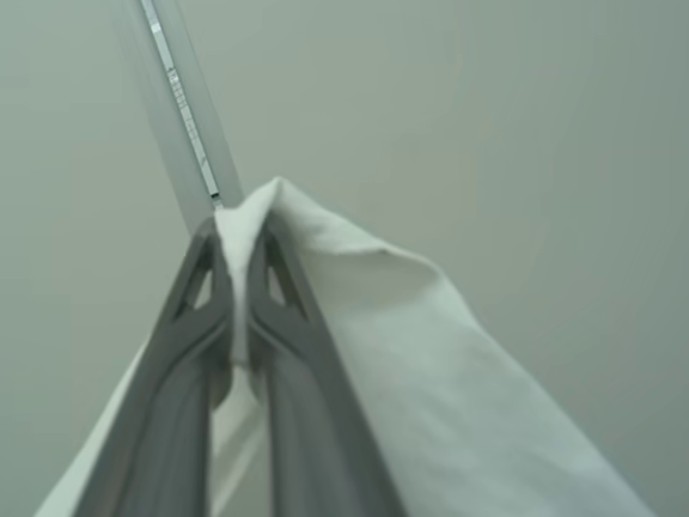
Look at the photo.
- Report the depth value at the spot at (458, 233). Measure in centimeters.
= 61.3
- Report the depth value at the spot at (396, 172). Measure in centimeters.
= 60.9
- Report the depth value at the spot at (162, 218). Measure in centimeters.
= 63.5
- Report the depth value at the spot at (327, 178). Measure in centimeters.
= 61.7
- Report the depth value at the spot at (427, 143). Measure in centimeters.
= 60.1
- Report the depth value at the spot at (316, 182). Measure in centimeters.
= 61.8
